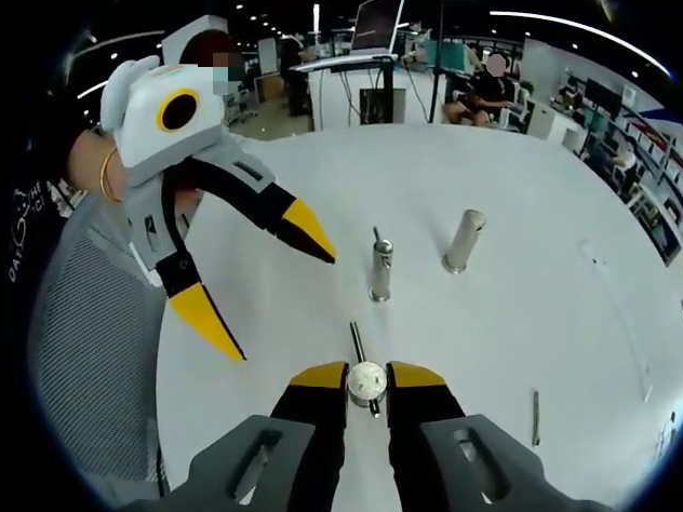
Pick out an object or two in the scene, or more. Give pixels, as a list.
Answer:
- cotter pin (357,341)

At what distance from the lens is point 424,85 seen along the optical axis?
4.813 feet

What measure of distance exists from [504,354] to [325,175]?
325mm

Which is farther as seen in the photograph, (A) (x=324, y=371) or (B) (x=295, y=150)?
(B) (x=295, y=150)

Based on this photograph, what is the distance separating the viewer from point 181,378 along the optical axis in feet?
0.507

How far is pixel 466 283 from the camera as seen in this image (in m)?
0.197

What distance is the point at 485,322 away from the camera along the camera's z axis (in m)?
0.169

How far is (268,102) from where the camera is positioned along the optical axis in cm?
368.8

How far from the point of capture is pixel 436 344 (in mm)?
165

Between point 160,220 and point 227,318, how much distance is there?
12.2 cm

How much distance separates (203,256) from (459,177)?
38.6 centimetres

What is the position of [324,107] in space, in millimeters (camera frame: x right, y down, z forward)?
(-165, -1294, 1694)

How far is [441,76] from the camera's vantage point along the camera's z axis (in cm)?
136.0

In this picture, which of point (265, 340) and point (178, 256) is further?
point (265, 340)

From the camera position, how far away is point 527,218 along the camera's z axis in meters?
0.248

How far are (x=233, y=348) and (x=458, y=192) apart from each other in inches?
12.67

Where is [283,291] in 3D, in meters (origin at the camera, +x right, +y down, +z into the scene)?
(-0.055, 0.033, 0.211)

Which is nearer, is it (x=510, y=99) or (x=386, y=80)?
(x=386, y=80)
